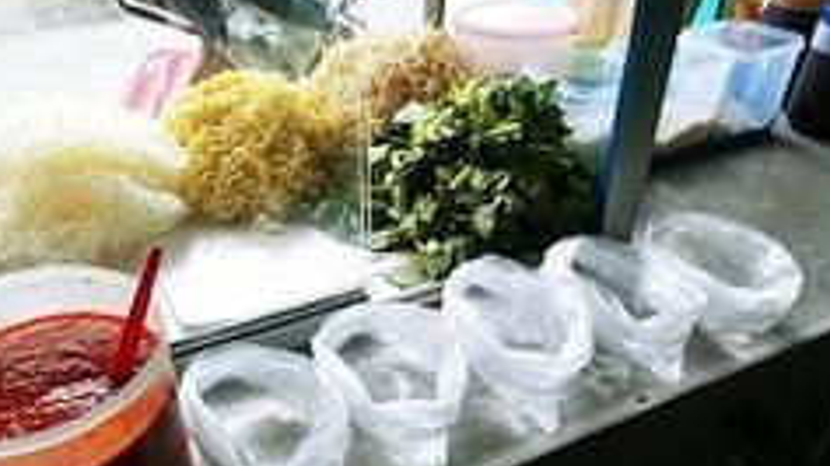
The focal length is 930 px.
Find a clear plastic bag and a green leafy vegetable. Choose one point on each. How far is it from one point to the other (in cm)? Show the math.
Clear plastic bag: pixel (267, 432), depth ≈ 70.1 cm
Green leafy vegetable: pixel (478, 173), depth ≈ 82.5 cm
Gap in the image plane ≈ 27.2 cm
Depth gap = 82.5 - 70.1 = 12.4 cm
Total distance = √(gap in the image plane² + depth gap²) = √(27.2² + 12.4²) = 29.9 cm
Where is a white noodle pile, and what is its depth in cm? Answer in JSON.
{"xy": [64, 187], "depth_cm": 73.7}
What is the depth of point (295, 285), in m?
0.784
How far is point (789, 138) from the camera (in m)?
1.059
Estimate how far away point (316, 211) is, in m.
0.829
